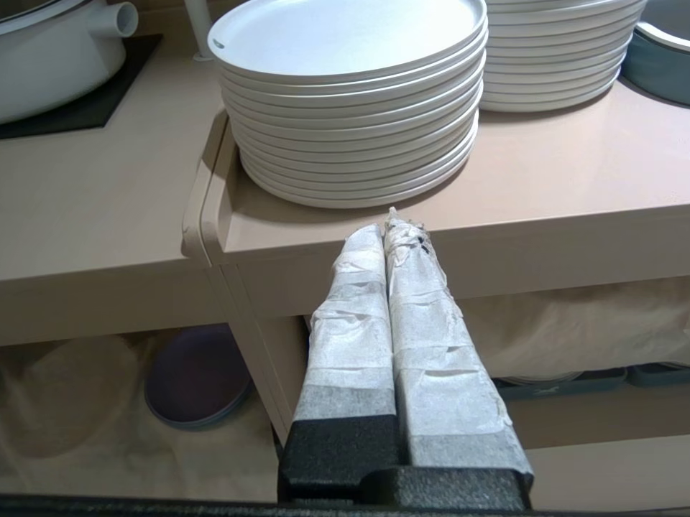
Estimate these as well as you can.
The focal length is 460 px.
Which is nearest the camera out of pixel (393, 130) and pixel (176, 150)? pixel (393, 130)
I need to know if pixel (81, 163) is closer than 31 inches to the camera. yes
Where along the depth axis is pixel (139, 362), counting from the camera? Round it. 32 inches
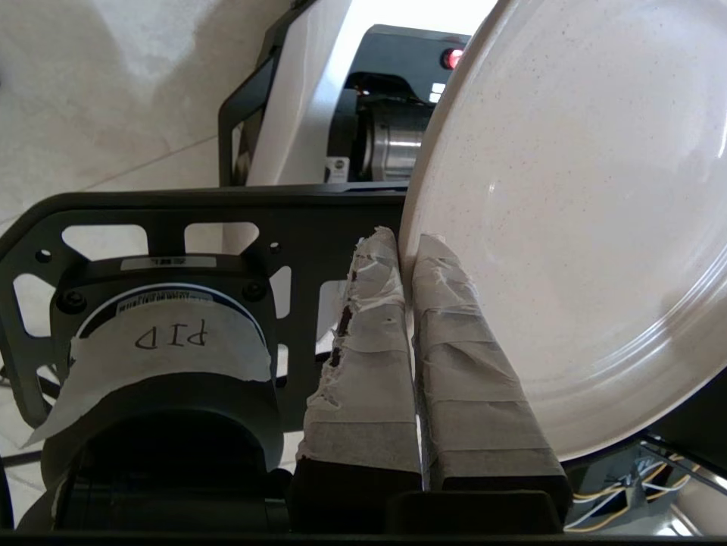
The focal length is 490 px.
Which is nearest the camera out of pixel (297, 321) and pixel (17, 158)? pixel (297, 321)
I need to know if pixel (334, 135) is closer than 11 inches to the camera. no
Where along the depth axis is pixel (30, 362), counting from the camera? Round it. 9 inches
